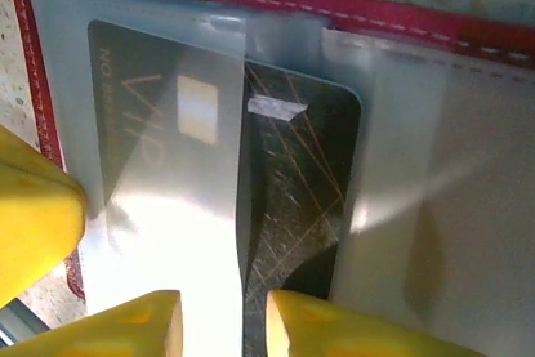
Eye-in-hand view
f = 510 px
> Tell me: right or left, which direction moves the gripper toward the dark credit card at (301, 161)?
Right.
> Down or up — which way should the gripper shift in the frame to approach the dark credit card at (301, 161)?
Up.
